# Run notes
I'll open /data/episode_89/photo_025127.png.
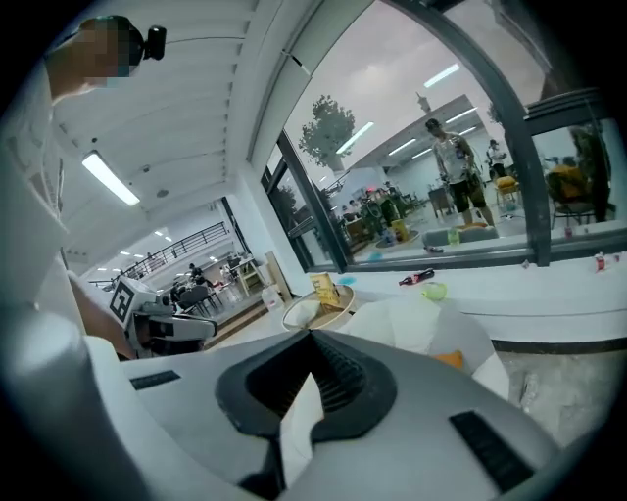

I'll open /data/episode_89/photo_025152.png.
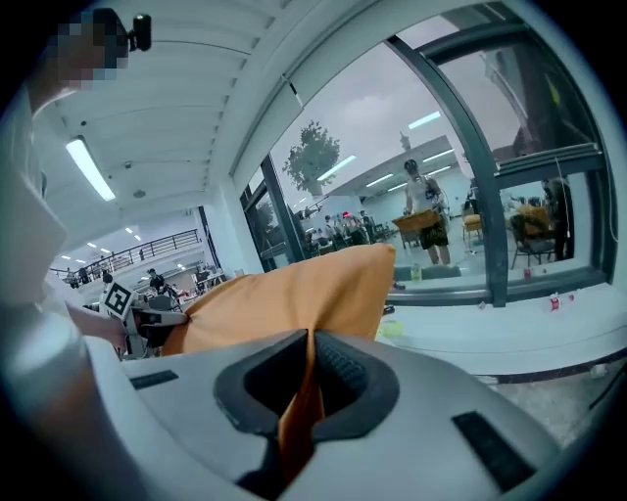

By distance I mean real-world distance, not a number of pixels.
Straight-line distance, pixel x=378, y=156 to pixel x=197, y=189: 11.1 ft.
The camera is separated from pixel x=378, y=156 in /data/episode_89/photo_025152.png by 2.8 ft.
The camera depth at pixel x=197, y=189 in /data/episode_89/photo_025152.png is 8.2 ft.
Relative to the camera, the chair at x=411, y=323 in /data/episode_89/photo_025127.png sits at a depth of 1.8 ft.
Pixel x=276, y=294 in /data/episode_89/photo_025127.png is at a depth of 7.9 ft.
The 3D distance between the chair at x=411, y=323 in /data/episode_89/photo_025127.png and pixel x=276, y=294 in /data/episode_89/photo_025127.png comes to 7.1 ft.
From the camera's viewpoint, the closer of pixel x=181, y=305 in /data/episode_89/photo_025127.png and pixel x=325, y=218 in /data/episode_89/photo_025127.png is pixel x=325, y=218 in /data/episode_89/photo_025127.png.
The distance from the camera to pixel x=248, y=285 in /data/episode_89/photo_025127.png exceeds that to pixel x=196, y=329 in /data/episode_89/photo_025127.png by 11.3 ft.
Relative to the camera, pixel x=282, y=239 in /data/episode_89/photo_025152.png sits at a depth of 5.9 ft.
